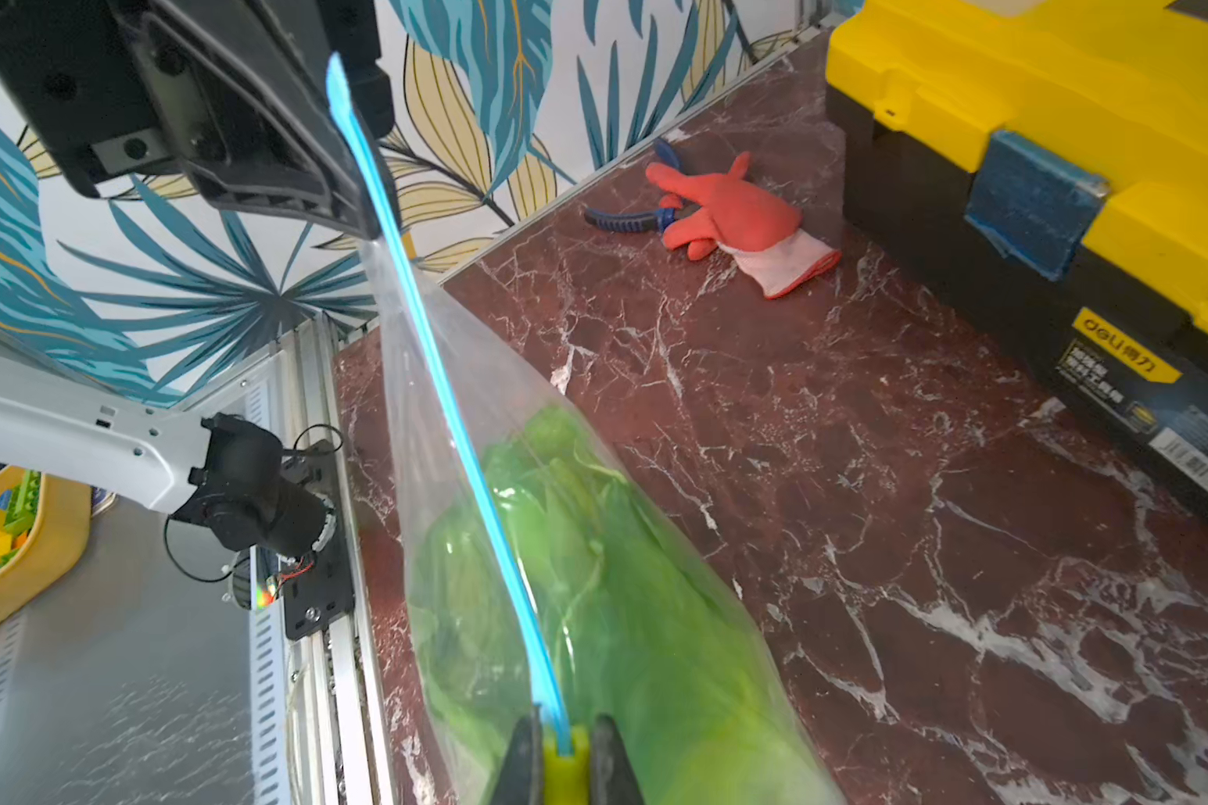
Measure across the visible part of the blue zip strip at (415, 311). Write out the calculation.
Actual size ≈ 14.3 cm
Edges: (329, 61), (568, 754)
Apparent size = √((568 − 329)² + (754 − 61)²) = 733 px
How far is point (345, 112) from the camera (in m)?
0.119
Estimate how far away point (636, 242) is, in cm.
56.9
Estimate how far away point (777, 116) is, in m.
0.575
